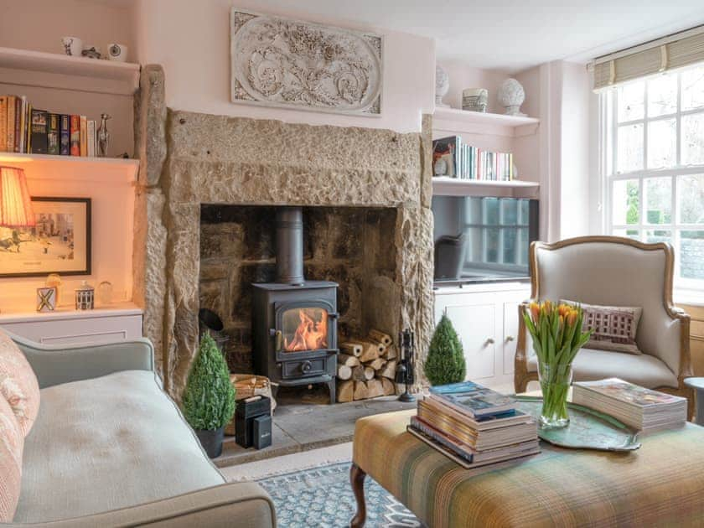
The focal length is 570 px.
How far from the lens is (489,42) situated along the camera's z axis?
3893mm

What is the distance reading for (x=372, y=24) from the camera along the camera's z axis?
3541 mm

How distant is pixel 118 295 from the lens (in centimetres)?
330

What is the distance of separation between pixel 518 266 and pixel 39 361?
317cm

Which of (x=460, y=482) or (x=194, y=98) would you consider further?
(x=194, y=98)

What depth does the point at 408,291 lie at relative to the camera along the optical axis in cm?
374

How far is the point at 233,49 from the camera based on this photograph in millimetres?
3150

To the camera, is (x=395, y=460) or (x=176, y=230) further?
(x=176, y=230)

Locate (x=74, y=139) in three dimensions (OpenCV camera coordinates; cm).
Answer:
(-144, -65, 296)

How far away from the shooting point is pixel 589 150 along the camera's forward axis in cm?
440

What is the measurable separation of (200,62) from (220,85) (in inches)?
6.2

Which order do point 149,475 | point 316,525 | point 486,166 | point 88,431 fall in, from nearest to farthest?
point 149,475
point 88,431
point 316,525
point 486,166

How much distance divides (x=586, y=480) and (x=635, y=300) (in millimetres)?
2092

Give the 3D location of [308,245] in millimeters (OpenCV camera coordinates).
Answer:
(-297, -124, 3920)

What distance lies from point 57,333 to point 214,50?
1695mm

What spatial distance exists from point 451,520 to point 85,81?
2.95 metres

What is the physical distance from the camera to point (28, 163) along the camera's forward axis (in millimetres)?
3002

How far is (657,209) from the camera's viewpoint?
402 cm

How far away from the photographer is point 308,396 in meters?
3.73

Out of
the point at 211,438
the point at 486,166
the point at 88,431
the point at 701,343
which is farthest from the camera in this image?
the point at 486,166

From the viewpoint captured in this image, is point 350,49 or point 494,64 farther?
point 494,64

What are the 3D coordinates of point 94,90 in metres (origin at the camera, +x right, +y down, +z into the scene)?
(-1.45, -0.97, 3.20)

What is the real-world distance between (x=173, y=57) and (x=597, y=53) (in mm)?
2955
